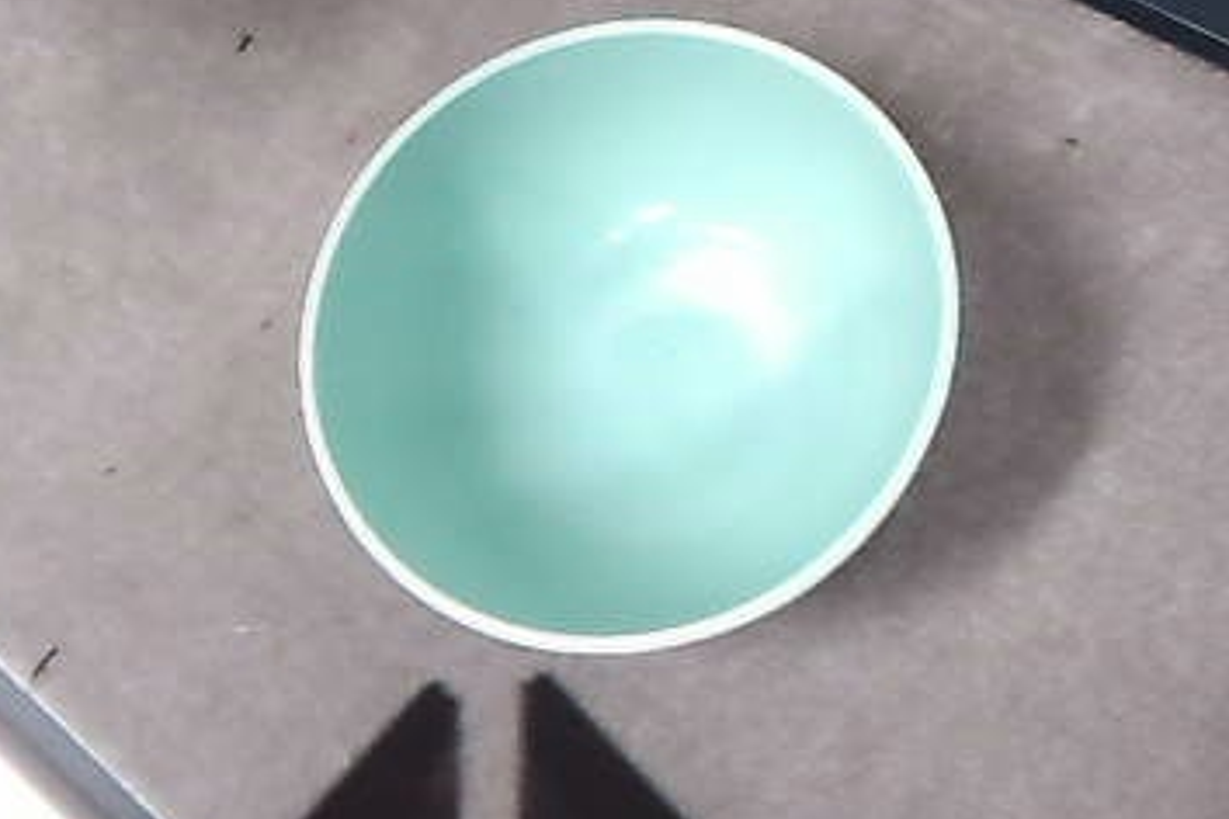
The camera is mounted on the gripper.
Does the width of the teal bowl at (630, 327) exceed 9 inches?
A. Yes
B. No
B
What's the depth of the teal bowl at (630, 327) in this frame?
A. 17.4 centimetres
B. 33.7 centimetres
B
